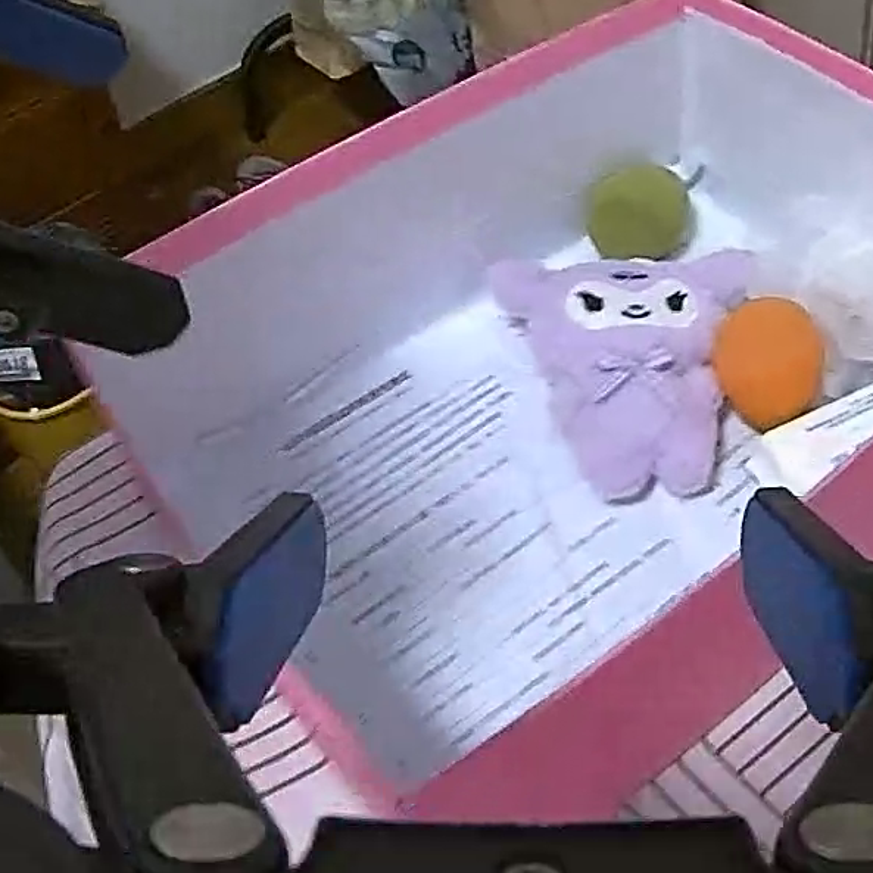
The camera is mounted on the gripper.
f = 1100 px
After a quarter turn to the right, which edge would the orange egg-shaped sponge be closer to, the top or bottom? -> bottom
I want a half-size crop that includes the orange egg-shaped sponge. Which half do I discard, right or left? -> left
